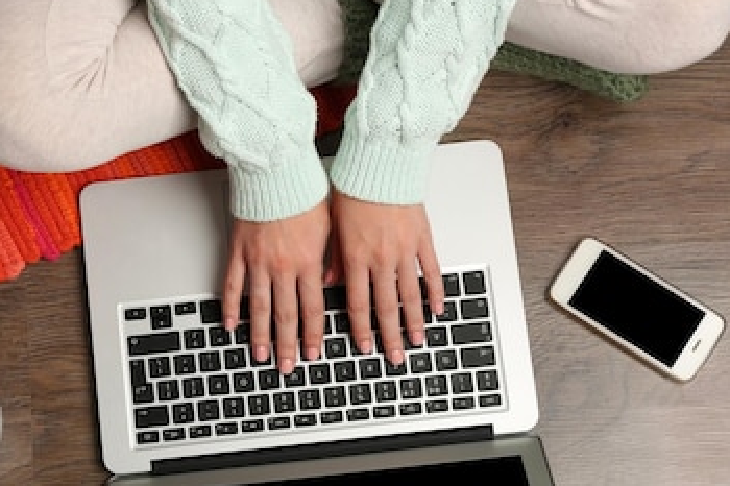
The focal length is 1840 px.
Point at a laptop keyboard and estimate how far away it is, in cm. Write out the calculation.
Position in the image: (313, 393)
Opposite edges: (134, 380), (497, 359)
Span in the image = sqrt((497 - 134)^2 + (380 - 359)^2) = 364 px
Real span ≈ 26.2 cm
Distance from the camera = focal length * real span / span in the image = 1840 * 26.2 / 364 = 132.4 cm
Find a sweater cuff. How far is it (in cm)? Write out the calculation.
Position in the image: (382, 169)
Opposite edges: (332, 163), (426, 178)
Span in the image = sqrt((426 - 332)^2 + (178 - 163)^2) = 95 px
Real span ≈ 6.7 cm
Distance from the camera = focal length * real span / span in the image = 1840 * 6.7 / 95 = 129.8 cm
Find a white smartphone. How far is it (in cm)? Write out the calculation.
Position in the image: (637, 309)
Opposite edges: (564, 265), (710, 353)
Span in the image = sqrt((710 - 564)^2 + (353 - 265)^2) = 170 px
Real span ≈ 12.5 cm
Distance from the camera = focal length * real span / span in the image = 1840 * 12.5 / 170 = 135.3 cm
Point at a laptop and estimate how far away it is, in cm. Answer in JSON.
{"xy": [315, 453], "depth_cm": 131.5}
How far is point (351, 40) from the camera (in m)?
1.341
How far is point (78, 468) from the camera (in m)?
1.367
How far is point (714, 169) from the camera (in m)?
1.381
